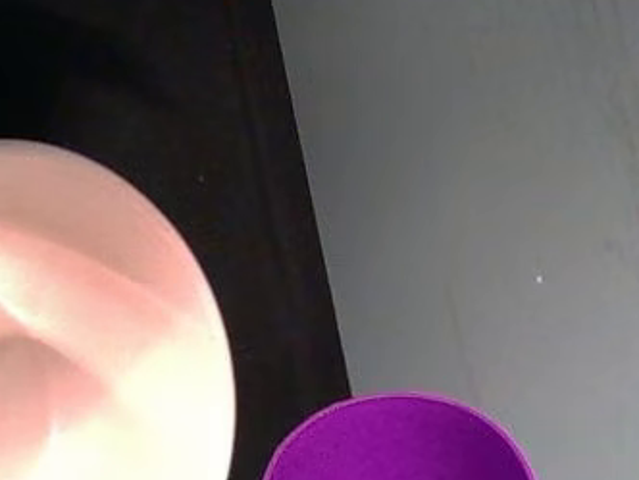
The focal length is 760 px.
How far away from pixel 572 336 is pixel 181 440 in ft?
1.639

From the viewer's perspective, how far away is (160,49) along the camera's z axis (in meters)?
0.385

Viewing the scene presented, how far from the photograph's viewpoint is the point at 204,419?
9.96 inches

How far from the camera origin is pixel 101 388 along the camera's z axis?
269mm

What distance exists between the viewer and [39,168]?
21.4 cm

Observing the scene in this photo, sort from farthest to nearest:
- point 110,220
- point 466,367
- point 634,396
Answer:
point 466,367 > point 634,396 > point 110,220

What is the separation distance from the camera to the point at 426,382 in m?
0.745

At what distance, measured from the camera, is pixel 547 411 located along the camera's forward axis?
0.684 m

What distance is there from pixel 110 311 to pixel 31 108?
0.102m

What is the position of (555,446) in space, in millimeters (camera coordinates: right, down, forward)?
(215, 188, 680)

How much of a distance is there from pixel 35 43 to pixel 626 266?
51.4cm

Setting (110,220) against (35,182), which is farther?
(110,220)

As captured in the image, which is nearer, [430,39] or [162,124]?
[162,124]

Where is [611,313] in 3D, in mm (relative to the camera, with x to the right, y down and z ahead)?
(255, 64, 653)

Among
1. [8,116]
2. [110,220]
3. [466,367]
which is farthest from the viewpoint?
[466,367]

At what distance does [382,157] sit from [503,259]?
6.34 inches

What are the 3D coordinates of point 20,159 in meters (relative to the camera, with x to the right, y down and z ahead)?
(-0.081, -0.022, 0.207)

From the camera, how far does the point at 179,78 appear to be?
0.393 meters

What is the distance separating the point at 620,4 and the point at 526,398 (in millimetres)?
359

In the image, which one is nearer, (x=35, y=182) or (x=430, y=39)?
(x=35, y=182)

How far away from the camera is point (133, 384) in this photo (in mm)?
265

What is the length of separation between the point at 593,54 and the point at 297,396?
0.432m

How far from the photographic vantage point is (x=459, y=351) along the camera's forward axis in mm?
726
